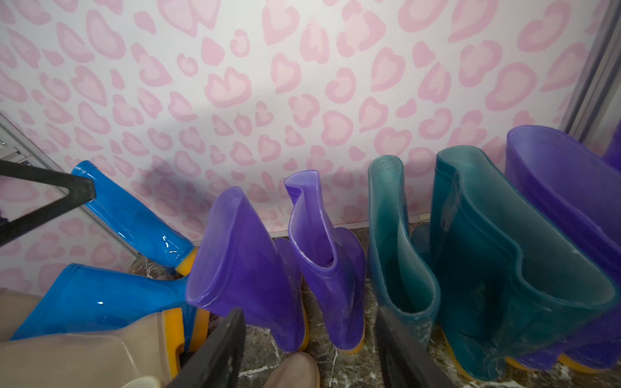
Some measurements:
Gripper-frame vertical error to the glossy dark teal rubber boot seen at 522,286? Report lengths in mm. The up/down move of the end effector in its own frame that lines it up with the glossy dark teal rubber boot seen at 522,286 is 21 mm down.
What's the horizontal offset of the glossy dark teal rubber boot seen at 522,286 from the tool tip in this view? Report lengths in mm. I need to move sideways to line up with the glossy dark teal rubber boot seen at 522,286, and the move is 135 mm to the right.
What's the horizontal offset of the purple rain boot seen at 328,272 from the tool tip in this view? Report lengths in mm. I need to move sideways to line up with the purple rain boot seen at 328,272, and the move is 17 mm to the right.
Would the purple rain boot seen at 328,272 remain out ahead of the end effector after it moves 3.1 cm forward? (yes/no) Yes.
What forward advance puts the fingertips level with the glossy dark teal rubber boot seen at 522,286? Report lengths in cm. In the gripper's forward direction, the gap from the tips to the glossy dark teal rubber boot seen at 522,286 measures 3.7 cm.
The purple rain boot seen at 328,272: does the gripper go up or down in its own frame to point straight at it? In the gripper's frame, the vertical direction toward the purple rain boot seen at 328,272 is down.
